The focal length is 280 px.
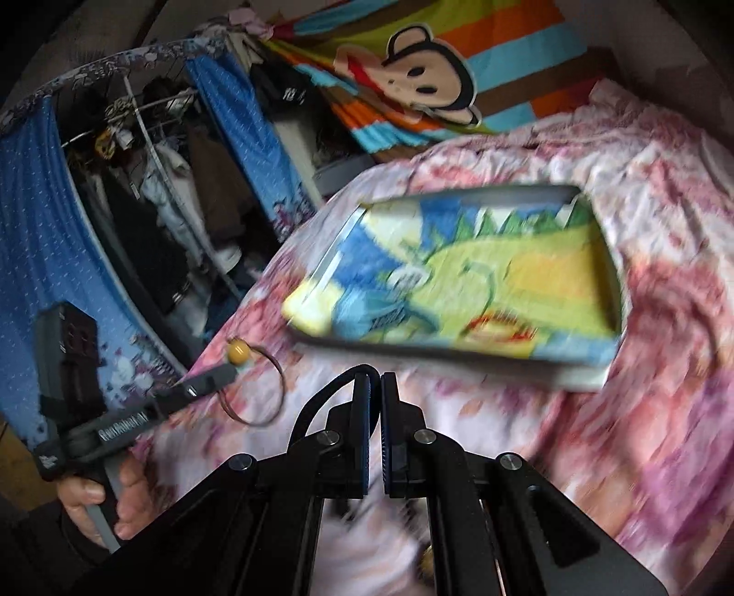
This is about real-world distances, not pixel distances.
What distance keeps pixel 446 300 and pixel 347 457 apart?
0.758 ft

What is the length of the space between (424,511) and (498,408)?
9.8cm

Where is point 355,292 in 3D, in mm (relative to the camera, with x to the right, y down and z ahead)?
(-14, -18, 298)

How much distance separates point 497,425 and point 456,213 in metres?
0.28

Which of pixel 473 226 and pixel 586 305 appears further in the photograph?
pixel 473 226

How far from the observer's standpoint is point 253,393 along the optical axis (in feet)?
0.95

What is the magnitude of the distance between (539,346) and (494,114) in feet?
4.72

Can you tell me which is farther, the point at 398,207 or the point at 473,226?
the point at 398,207

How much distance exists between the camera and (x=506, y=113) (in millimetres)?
1041

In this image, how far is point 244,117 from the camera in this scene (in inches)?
35.42

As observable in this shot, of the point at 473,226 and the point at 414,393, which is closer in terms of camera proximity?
the point at 414,393

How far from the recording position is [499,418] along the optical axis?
0.619 feet

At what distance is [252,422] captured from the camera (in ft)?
0.86

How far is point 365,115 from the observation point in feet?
3.51

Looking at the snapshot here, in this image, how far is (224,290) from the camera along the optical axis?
3.681 ft

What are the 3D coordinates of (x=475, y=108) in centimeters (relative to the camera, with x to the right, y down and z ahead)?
(54.0, -101.4, 108.0)

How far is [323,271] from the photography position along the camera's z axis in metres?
0.38

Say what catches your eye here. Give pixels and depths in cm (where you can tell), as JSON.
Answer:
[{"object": "black cord", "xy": [321, 399]}, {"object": "cartoon tray", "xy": [459, 284], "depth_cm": 28.8}]
